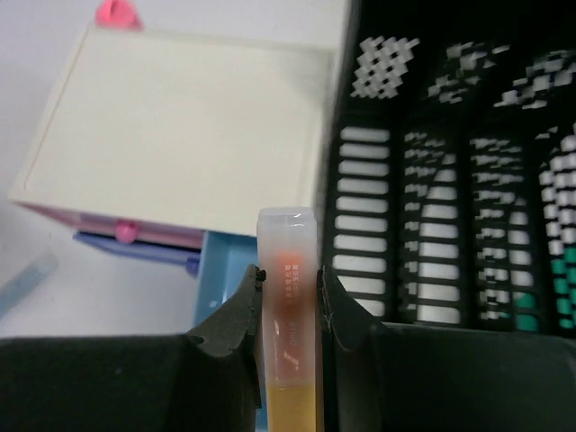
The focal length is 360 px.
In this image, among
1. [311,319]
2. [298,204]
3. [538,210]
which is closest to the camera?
[311,319]

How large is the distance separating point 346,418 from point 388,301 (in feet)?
1.102

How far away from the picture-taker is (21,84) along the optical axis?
491 mm

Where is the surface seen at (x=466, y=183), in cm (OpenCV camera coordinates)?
(20.8, -4.2, 41.9)

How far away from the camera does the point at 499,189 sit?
412 millimetres

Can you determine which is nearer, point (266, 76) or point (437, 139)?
point (266, 76)

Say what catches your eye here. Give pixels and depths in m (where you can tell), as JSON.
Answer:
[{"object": "open blue drawer", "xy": [226, 288]}, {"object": "black mesh file holder", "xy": [450, 180]}, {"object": "orange tube", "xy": [288, 271], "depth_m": 0.138}]

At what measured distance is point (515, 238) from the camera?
400 mm

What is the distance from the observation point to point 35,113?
0.475 metres

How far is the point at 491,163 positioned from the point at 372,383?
0.448 metres

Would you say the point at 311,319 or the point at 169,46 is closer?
the point at 311,319

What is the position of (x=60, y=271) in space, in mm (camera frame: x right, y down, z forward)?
(-269, 62, 407)

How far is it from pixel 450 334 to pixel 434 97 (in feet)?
1.326

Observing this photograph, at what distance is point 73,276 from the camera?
15.93 inches

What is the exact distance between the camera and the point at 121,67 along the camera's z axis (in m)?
0.300

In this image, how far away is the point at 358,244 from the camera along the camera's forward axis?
16.05 inches

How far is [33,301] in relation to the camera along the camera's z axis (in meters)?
0.397

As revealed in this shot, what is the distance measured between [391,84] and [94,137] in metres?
0.294
